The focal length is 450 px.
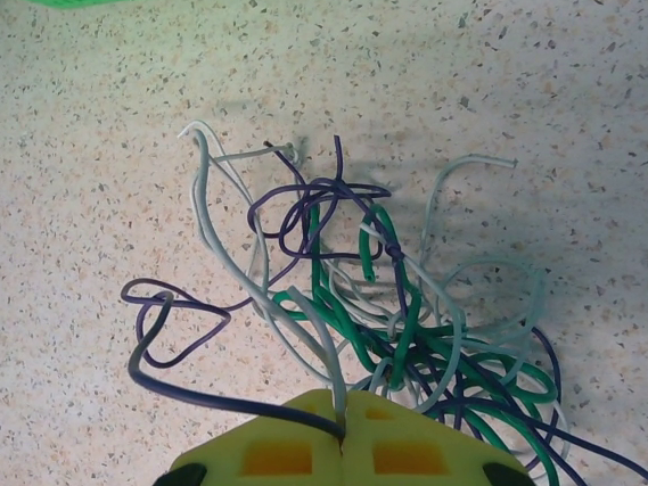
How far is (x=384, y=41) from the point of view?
0.18 metres

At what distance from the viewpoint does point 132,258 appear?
230 mm

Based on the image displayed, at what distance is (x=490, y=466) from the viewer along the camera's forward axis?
6.1 centimetres

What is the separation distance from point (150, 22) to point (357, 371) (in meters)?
0.20

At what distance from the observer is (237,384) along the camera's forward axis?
0.20m

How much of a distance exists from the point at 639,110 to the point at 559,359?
0.289 ft

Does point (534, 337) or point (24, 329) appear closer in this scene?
point (534, 337)

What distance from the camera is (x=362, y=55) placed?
18.5 cm

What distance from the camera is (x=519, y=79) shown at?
16.1 cm

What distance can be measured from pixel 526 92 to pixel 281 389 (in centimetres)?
15.3

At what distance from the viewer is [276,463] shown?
0.236ft

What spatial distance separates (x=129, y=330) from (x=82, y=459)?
7.7 centimetres

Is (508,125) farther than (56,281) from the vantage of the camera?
No

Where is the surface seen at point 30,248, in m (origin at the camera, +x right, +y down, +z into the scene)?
(-0.171, 0.003, 0.261)

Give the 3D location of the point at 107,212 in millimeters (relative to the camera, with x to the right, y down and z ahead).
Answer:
(-114, -16, 238)

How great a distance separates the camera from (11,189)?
270mm

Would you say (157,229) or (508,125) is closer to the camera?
(508,125)
